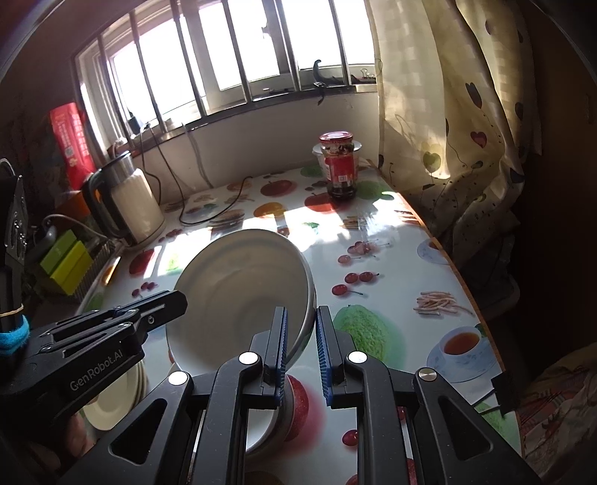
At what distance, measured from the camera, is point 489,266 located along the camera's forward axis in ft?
1.636

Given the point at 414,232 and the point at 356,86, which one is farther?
the point at 356,86

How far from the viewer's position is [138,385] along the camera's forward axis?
0.685 ft

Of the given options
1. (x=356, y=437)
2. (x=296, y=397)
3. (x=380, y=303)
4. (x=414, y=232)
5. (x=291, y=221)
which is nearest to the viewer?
(x=356, y=437)

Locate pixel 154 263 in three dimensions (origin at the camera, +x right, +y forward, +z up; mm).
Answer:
(-313, 430, -23)

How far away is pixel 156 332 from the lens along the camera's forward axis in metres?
0.298

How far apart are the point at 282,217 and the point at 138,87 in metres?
0.696

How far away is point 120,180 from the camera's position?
1.317ft

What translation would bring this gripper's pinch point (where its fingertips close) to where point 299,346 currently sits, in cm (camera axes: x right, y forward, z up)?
(0.0, -2.0, -1.0)

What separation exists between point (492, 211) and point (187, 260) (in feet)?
2.229

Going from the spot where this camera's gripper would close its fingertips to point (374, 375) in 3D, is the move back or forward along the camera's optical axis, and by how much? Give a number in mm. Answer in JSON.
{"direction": "back", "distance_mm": 63}

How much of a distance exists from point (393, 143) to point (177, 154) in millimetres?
626

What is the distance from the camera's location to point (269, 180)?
61.4 centimetres

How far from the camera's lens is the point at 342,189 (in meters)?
0.451

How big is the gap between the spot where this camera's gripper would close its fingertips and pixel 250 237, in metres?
0.065

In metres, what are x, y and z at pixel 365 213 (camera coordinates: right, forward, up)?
(0.128, 0.417, 0.075)

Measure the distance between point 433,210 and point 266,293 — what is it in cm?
50.3

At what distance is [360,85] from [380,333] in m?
0.630

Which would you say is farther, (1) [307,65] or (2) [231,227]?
(1) [307,65]

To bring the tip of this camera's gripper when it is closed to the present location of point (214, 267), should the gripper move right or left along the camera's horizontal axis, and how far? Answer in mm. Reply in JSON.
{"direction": "left", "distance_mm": 64}

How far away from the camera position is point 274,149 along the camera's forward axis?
61.8 cm

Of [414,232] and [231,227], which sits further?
[231,227]

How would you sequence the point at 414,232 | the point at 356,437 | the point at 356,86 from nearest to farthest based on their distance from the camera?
the point at 356,437 < the point at 414,232 < the point at 356,86

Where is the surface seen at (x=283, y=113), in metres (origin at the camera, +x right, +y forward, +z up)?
(-0.041, 0.552, 0.387)

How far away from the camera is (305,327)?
109 millimetres

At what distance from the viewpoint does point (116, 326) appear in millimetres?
85

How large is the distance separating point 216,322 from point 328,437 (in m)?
0.157
